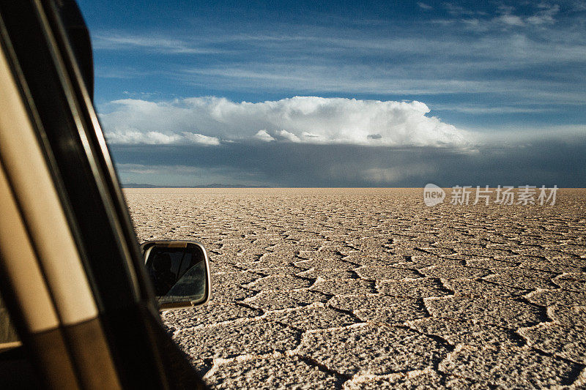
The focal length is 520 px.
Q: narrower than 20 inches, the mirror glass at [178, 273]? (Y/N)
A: Y
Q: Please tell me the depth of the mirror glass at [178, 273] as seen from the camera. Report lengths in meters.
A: 1.329
